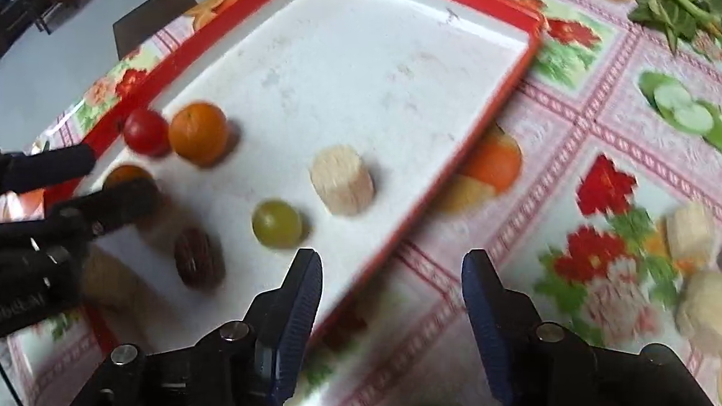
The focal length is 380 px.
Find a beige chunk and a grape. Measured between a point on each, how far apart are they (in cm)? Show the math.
Beige chunk: at (342, 180), depth: about 16.2 cm
Grape: at (277, 224), depth: about 16.0 cm
Offset across the image: about 3.4 cm
Depth offset = 16.2 - 16.0 = 0.2 cm
Straight-line distance = sqrt(offset across the image^2 + depth offset^2) = sqrt(3.4^2 + 0.2^2) = 3.4 cm
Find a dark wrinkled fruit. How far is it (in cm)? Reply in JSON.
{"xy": [198, 261], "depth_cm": 15.5}
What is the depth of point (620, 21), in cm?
24.8
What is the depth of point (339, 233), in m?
0.18
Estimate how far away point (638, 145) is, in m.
0.18
